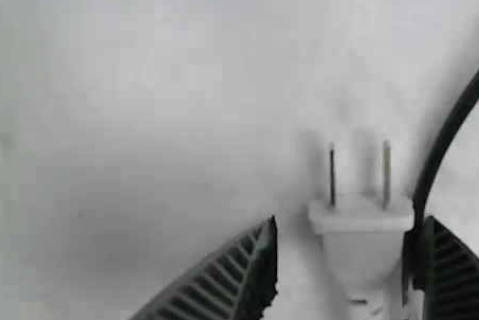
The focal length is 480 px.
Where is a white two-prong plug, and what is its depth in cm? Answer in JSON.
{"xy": [362, 228], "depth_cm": 11.4}
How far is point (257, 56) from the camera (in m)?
0.113
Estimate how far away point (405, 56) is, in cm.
11.1
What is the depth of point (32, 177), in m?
0.126
